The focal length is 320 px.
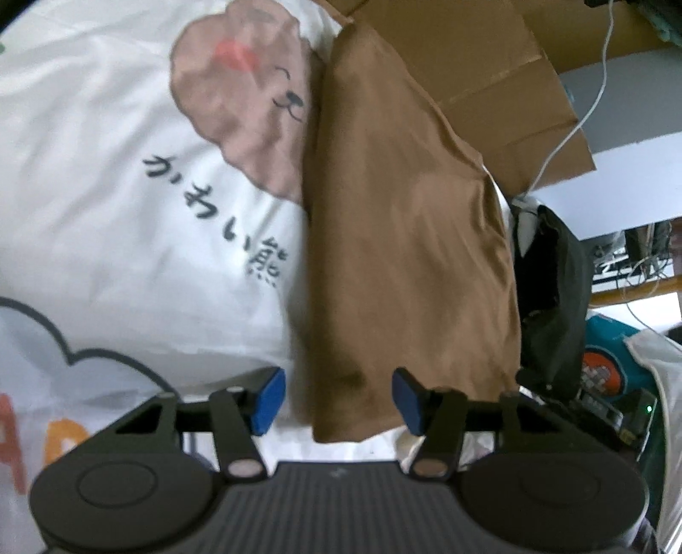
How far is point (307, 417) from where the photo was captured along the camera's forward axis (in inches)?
6.81

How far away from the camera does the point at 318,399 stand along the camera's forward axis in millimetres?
165

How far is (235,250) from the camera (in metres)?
0.161

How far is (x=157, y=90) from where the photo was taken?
13.1 cm

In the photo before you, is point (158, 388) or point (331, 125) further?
point (331, 125)

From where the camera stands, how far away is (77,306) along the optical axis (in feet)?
0.330

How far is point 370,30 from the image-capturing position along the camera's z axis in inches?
8.89

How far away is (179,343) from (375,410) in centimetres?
11.5

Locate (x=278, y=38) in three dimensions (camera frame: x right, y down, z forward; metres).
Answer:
(-0.054, -0.225, 0.198)

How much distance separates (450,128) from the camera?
1.073 ft

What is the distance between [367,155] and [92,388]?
0.225m

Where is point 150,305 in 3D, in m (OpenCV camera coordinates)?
(-0.087, 0.002, 0.126)

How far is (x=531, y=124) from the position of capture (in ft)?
1.277

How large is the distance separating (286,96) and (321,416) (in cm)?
21.9

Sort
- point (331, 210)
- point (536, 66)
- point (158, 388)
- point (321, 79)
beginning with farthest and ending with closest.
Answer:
1. point (536, 66)
2. point (321, 79)
3. point (331, 210)
4. point (158, 388)

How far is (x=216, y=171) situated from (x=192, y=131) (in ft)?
0.100

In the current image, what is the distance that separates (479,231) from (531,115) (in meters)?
0.277

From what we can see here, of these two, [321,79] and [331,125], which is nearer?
[331,125]

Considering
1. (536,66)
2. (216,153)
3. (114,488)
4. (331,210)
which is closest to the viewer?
(114,488)

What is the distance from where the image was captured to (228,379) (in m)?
0.148

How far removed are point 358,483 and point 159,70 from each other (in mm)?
224

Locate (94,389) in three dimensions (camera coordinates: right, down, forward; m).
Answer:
(-0.106, 0.038, 0.102)
